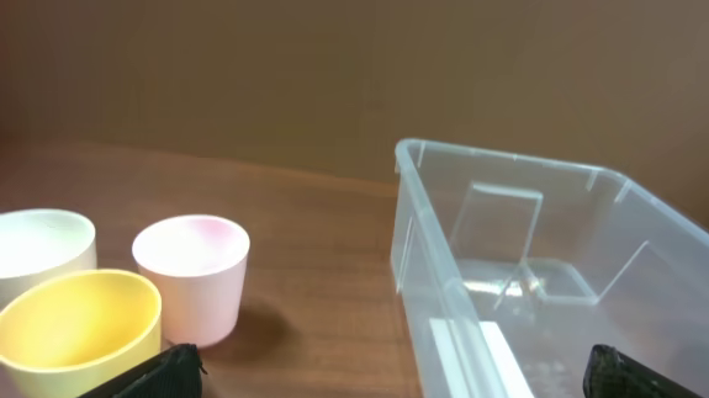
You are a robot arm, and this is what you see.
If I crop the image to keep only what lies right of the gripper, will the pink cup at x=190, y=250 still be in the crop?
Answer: no
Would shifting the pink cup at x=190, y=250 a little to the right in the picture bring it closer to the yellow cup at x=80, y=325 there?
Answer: no
